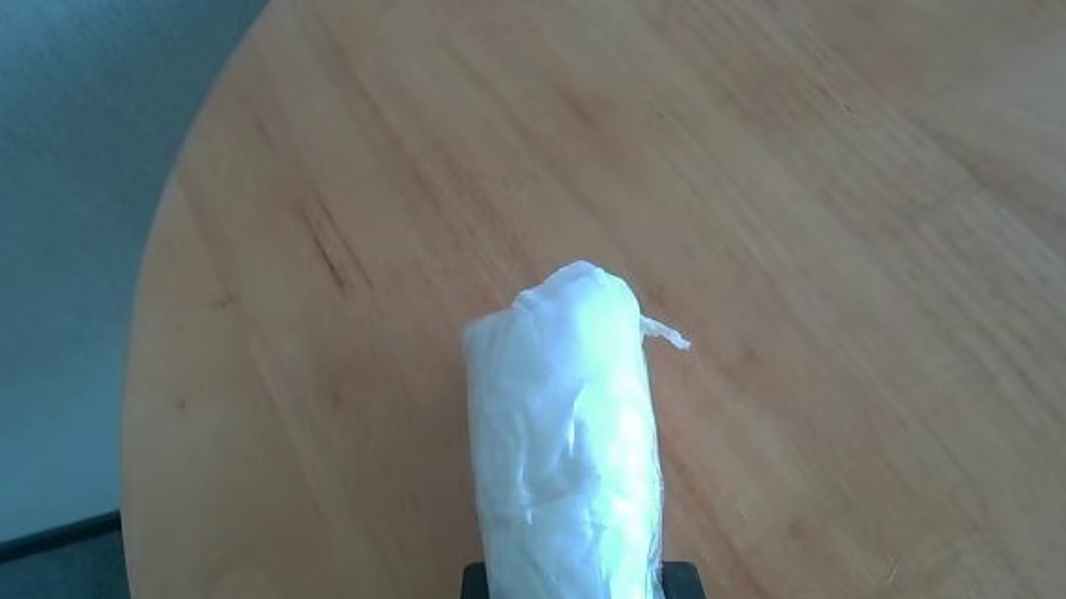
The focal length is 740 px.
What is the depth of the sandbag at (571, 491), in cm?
16.2
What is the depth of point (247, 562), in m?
0.205
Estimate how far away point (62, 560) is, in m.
0.987
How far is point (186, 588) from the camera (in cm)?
20.3
